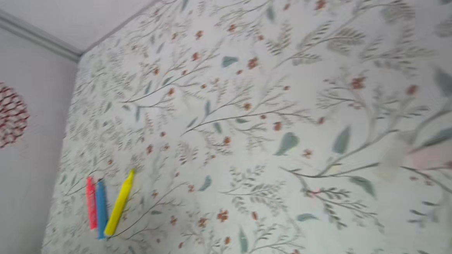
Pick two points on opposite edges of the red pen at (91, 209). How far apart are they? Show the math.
Physical size ≈ 11.2 cm
Edges: (89, 176), (93, 229)
Apparent size = sqrt((93 - 89)^2 + (229 - 176)^2) = 53 px
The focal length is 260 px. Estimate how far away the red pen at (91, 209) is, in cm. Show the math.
Depth = focal length * physical size / apparent size = 260 * 11.2 / 53 = 54.9 cm
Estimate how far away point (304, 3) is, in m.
0.341
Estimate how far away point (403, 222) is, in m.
0.223
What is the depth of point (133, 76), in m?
0.573
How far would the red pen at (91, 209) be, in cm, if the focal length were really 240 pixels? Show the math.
Depth = focal length * physical size / apparent size = 240 * 11.2 / 53 = 50.7 cm
